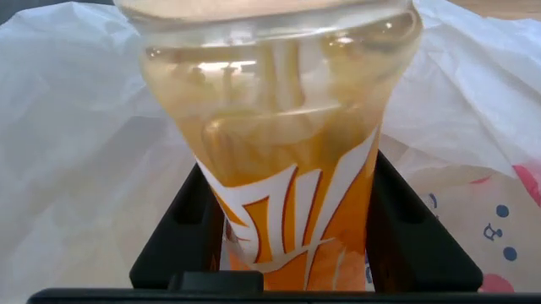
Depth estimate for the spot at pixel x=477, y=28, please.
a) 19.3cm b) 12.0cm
b) 12.0cm
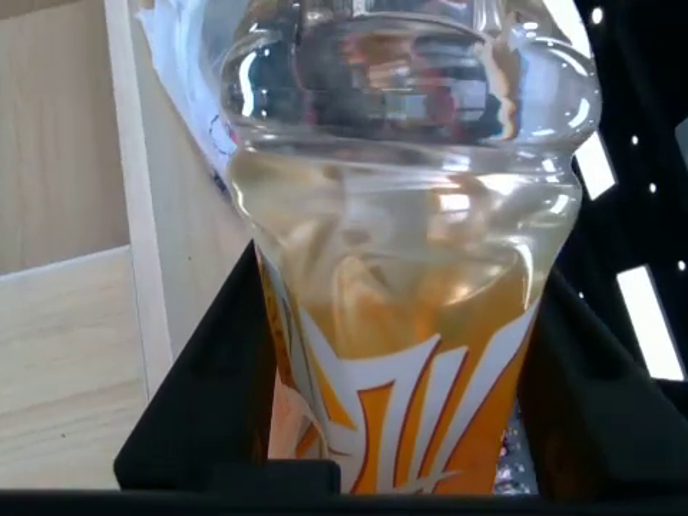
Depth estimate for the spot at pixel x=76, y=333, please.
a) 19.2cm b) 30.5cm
b) 30.5cm
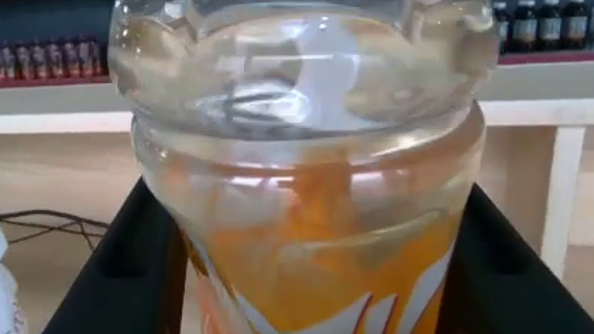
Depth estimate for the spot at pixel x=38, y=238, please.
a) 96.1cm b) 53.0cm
b) 53.0cm
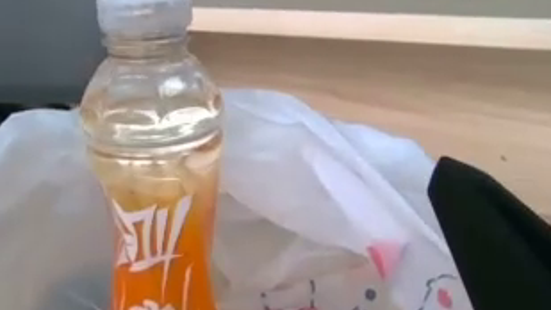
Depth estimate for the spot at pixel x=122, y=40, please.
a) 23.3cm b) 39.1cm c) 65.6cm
a) 23.3cm
